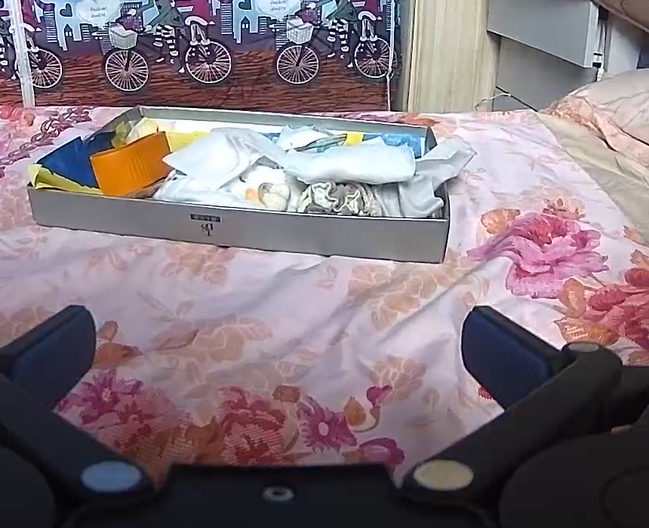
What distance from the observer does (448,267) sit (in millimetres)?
400

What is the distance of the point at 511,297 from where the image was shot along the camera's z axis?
366 mm

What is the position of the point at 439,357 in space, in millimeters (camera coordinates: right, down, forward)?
(66, 54, 313)

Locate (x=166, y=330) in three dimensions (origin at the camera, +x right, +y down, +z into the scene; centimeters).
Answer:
(-9.4, 4.1, 32.7)

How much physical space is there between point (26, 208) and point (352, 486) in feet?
1.564

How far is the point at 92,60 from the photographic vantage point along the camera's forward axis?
1008 mm

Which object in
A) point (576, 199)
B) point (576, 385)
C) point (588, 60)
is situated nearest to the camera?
point (576, 385)

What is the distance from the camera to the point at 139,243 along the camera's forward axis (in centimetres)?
41.0

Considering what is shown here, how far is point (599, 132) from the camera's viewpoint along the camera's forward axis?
717 millimetres

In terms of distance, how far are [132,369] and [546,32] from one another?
91.5 centimetres

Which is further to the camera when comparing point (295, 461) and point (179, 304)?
point (179, 304)

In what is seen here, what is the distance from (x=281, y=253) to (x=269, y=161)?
8.8cm

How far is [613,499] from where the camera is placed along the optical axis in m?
0.053

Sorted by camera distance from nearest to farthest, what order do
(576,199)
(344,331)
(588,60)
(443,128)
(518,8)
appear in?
(344,331), (576,199), (443,128), (588,60), (518,8)

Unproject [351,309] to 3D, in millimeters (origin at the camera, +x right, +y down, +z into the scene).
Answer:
(17, 29, 354)

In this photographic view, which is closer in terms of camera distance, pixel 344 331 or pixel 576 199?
pixel 344 331

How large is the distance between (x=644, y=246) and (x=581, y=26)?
1.750ft

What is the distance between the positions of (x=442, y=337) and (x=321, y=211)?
14.6cm

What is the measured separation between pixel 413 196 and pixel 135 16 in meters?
0.825

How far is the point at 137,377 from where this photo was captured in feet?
0.934

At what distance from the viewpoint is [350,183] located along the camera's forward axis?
1.394ft

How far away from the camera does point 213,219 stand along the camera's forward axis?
40.8cm
